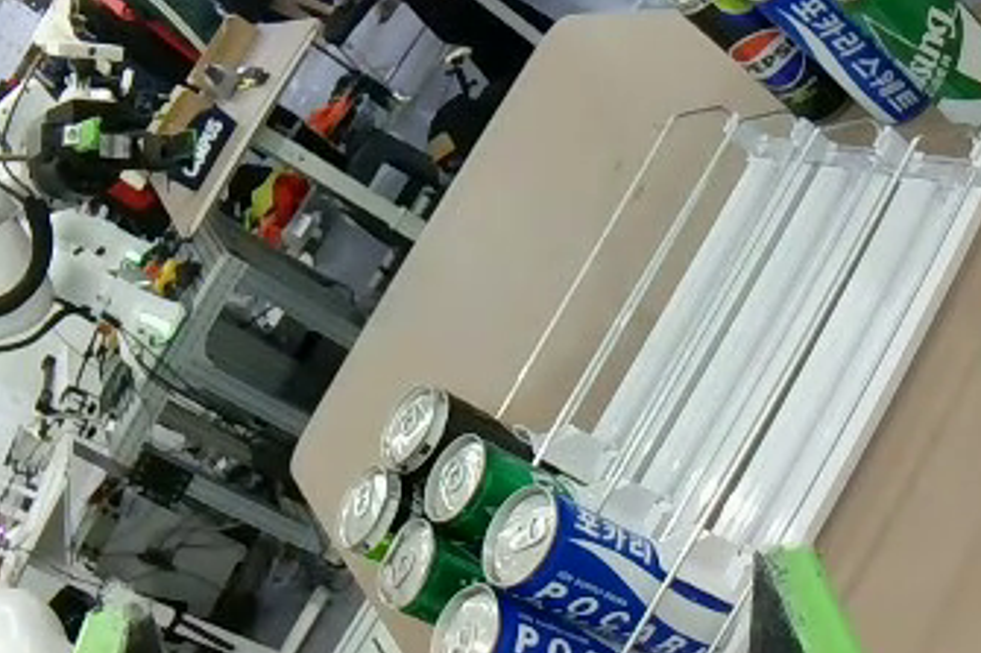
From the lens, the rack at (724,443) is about 62 centimetres away.
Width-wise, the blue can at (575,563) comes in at 5 centimetres.
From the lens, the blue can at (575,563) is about 48 centimetres away.
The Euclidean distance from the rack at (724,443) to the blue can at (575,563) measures 17 centimetres.
